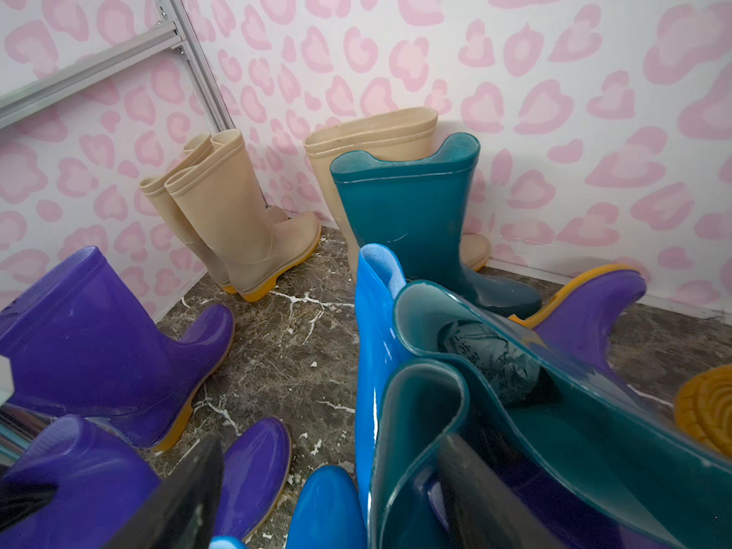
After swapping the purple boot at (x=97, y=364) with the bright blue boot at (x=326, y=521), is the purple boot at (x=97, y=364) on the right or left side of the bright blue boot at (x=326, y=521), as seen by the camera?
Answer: Right.
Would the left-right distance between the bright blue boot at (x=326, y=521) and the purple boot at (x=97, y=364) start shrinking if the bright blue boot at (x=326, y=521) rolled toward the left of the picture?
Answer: Yes.
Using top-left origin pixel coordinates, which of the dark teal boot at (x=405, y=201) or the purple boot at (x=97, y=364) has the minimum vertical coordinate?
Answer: The dark teal boot.
